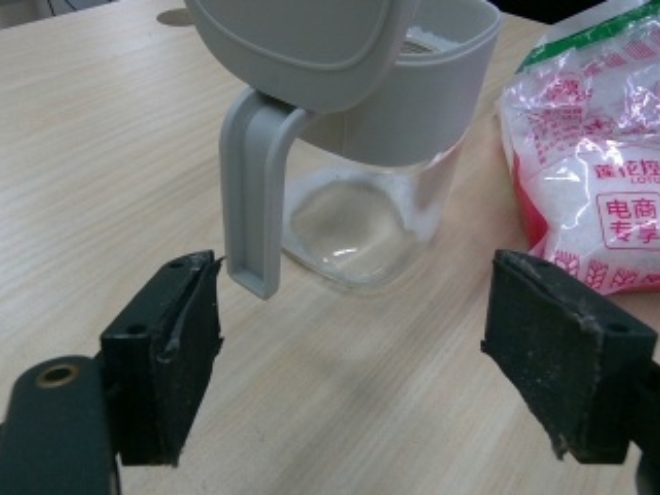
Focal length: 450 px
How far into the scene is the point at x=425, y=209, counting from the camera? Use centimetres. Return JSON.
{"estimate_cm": 24.0}

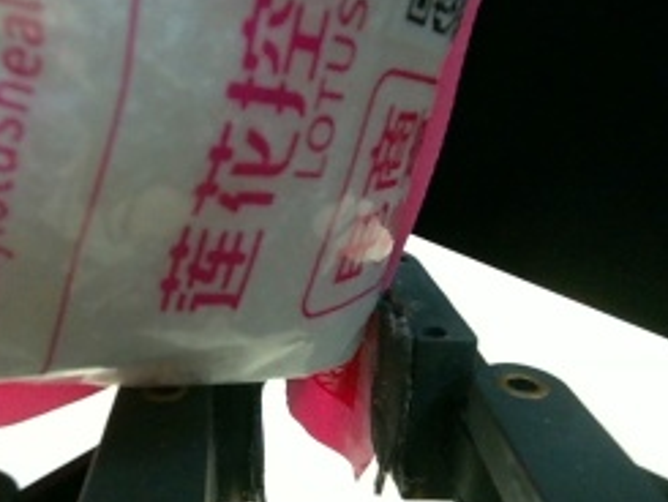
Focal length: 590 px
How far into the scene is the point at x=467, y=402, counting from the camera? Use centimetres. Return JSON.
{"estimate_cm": 7.8}

